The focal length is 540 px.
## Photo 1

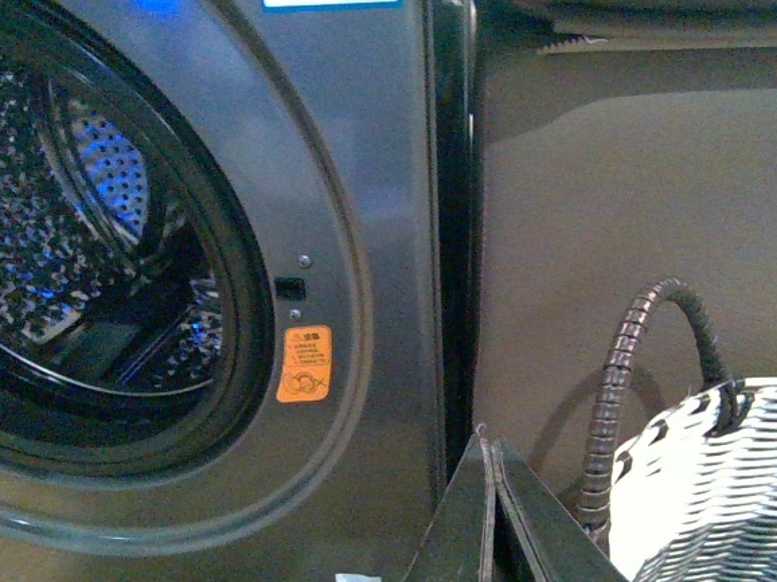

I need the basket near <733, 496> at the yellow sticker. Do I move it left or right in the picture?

left

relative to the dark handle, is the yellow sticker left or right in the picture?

left

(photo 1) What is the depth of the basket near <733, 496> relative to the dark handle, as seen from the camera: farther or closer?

farther

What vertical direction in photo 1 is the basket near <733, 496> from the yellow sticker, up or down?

down

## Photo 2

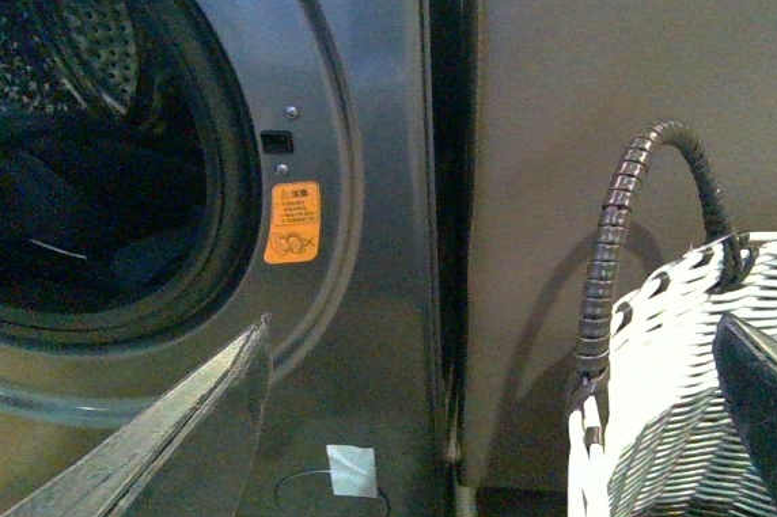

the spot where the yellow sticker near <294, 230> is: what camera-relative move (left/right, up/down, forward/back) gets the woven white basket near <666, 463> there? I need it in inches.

left: 10.2 / up: 6.8 / back: 1.8

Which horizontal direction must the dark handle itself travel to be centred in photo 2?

left

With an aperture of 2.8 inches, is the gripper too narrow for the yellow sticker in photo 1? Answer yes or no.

no

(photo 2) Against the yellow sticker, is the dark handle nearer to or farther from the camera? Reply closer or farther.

closer

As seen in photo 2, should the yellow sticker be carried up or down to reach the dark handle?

down

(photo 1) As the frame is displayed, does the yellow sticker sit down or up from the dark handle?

up

